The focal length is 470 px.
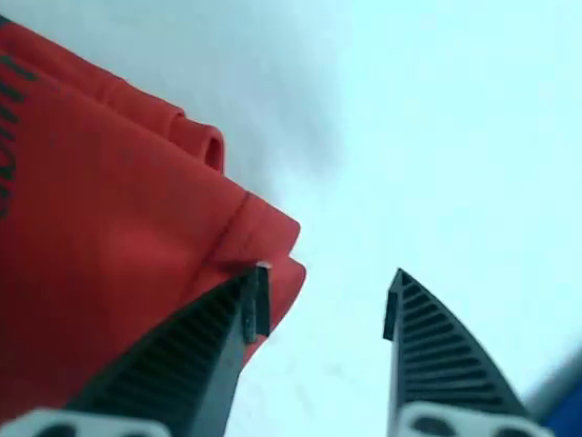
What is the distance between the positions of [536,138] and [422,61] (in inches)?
1.73

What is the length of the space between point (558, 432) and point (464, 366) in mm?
109

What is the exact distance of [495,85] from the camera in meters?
0.144

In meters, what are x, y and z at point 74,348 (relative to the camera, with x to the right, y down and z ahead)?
(-0.064, 0.038, 0.142)

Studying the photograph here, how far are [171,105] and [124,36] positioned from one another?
0.024m

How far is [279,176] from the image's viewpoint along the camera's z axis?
153mm

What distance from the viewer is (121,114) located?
138 mm

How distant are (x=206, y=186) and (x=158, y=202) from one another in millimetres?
15

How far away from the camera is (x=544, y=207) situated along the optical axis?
156 mm

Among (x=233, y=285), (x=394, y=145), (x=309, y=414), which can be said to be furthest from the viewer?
(x=309, y=414)

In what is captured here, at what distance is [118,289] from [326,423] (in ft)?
0.319

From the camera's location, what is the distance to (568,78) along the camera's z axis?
0.143 metres

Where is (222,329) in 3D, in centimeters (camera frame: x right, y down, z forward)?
(-1.6, 2.5, 10.8)

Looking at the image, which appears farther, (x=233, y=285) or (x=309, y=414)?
(x=309, y=414)

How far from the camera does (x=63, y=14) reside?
13.9 centimetres

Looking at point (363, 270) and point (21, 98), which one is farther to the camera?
point (363, 270)

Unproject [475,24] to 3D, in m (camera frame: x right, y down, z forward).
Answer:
(0.054, -0.057, 0.139)

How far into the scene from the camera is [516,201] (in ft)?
0.510

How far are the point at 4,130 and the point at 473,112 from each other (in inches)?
5.29

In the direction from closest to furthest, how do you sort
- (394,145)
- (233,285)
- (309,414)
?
(233,285) → (394,145) → (309,414)

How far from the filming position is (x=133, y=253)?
0.451 feet

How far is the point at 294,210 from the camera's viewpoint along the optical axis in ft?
0.515
